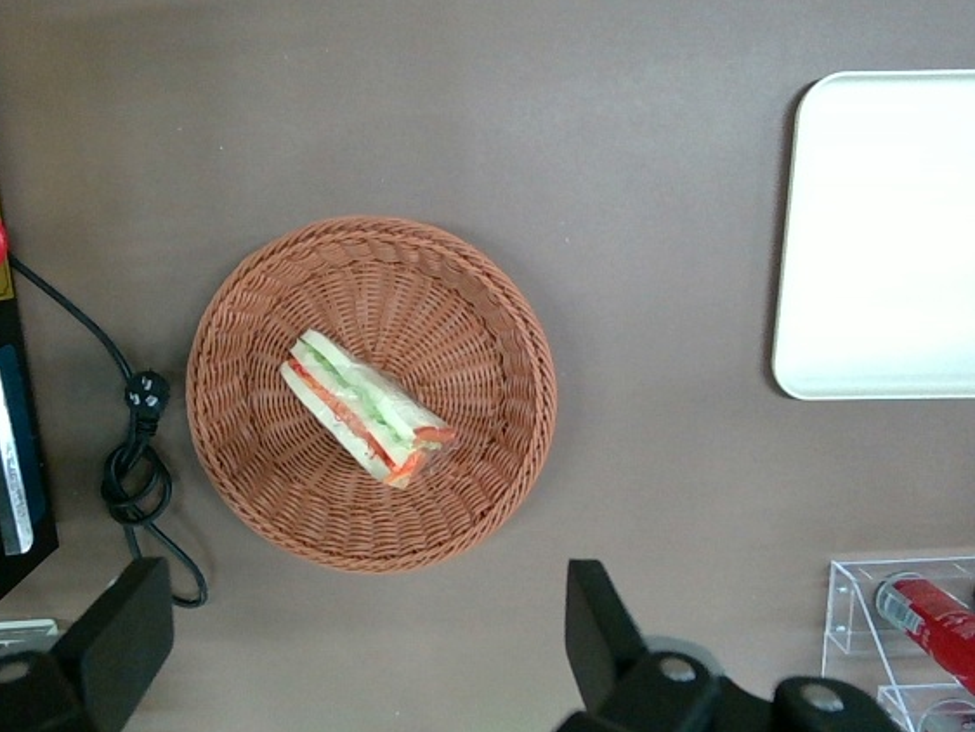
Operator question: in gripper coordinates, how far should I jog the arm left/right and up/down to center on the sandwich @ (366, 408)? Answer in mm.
28 left, then 42 down
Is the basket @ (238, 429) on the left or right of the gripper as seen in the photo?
left
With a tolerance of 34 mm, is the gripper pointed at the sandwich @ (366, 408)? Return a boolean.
false
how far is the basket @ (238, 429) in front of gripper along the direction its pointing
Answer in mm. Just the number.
398
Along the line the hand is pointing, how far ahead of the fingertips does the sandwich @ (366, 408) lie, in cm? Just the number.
32.3
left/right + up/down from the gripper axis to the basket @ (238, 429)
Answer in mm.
143 left, then 79 down
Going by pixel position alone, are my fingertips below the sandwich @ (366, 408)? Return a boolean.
true
